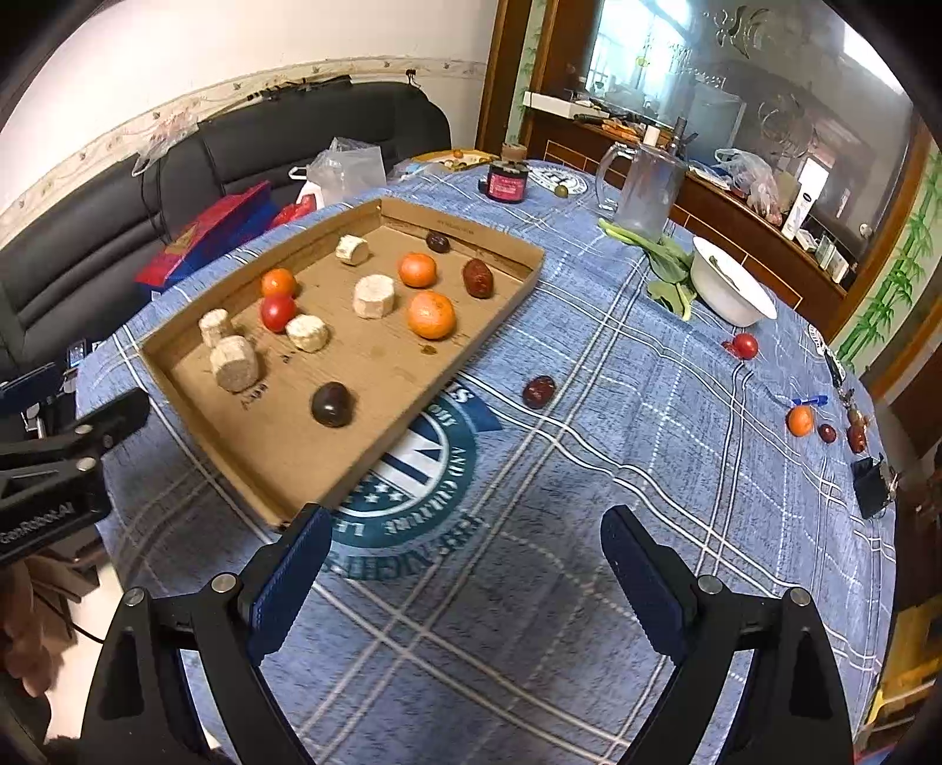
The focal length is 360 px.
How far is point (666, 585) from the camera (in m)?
0.067
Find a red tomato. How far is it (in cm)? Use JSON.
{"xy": [277, 312], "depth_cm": 23.9}
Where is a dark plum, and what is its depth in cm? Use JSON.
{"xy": [333, 403], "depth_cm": 20.3}
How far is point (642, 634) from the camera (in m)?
0.160
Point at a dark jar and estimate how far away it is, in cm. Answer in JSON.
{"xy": [507, 180], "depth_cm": 43.2}
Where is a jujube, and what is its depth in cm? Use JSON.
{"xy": [539, 392], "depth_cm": 23.9}
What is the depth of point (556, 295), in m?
0.330
